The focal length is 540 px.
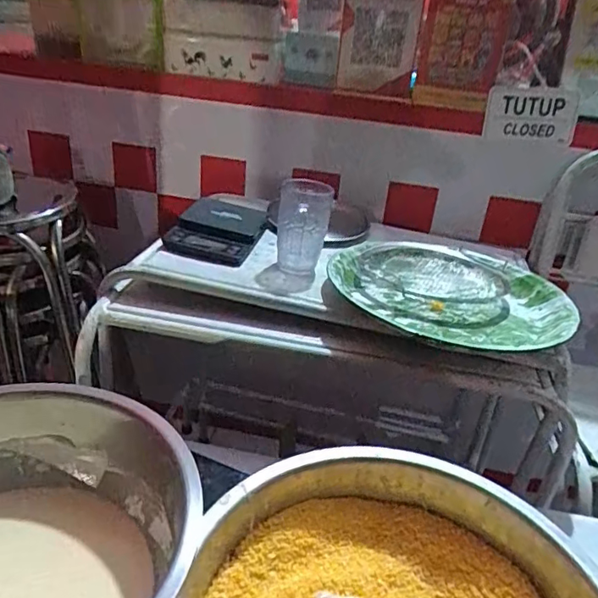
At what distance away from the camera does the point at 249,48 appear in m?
1.003

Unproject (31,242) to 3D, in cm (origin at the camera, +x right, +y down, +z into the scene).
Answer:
(-47.0, -9.9, 94.2)

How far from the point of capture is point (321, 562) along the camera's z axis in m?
0.516

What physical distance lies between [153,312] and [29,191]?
1.833 feet

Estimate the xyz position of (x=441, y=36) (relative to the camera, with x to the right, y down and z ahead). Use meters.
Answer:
(0.258, -0.475, 0.971)

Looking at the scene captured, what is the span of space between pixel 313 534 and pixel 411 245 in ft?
1.740

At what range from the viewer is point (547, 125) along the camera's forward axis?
95.7 centimetres

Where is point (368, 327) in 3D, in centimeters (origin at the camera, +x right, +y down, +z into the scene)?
(8.9, 3.6, 68.6)

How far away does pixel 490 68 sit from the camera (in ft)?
3.239

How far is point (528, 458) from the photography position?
69.6 centimetres

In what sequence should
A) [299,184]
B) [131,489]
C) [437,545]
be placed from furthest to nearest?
[299,184] → [131,489] → [437,545]

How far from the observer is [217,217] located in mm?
905

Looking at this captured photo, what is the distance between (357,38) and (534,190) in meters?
0.441

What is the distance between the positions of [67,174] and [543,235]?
1089 mm

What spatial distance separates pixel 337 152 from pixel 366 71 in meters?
0.166

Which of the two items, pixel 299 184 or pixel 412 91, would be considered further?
pixel 412 91

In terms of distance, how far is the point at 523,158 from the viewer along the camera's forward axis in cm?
99.5

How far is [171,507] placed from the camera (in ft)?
1.835

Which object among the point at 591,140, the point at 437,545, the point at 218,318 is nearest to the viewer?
the point at 437,545

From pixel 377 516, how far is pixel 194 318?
1.148ft

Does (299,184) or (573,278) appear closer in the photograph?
(299,184)

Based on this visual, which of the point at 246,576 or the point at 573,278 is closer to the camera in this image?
the point at 246,576

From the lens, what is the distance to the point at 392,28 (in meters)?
1.009
